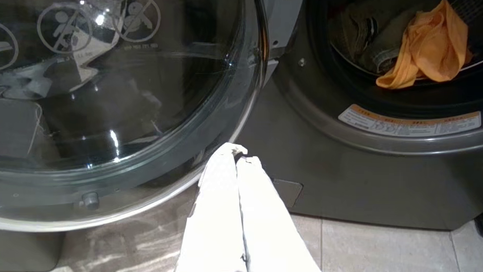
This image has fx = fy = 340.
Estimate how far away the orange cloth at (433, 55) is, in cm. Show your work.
True span ≈ 11.4 cm
Edge pixels: (402, 37), (459, 70)
Span in the image = √((459 − 402)² + (70 − 37)²) = 66 px
Distance = focal length × true span / span in the image = 340 × 11.4 / 66 = 58.7 cm
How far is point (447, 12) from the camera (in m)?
0.592
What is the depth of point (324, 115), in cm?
62.5
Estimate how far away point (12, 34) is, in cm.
33.0
